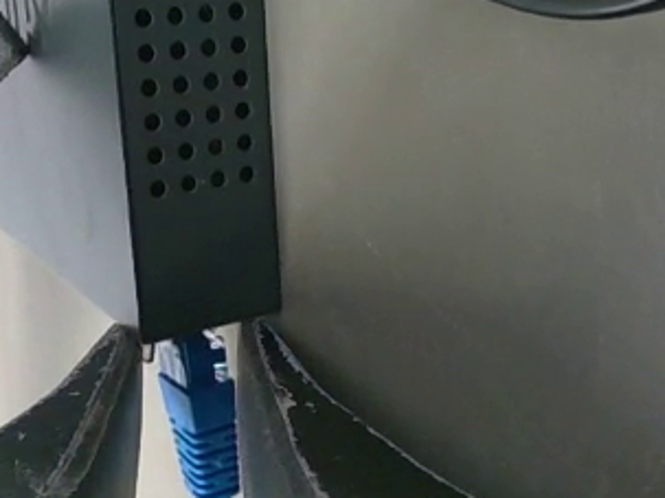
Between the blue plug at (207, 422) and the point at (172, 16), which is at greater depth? the blue plug
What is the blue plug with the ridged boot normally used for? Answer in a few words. connecting a network cable
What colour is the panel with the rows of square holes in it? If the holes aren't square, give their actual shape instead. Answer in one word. Round
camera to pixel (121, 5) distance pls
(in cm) approximately 11.7 cm
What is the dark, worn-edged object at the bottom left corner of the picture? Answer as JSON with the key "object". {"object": "gripper finger"}
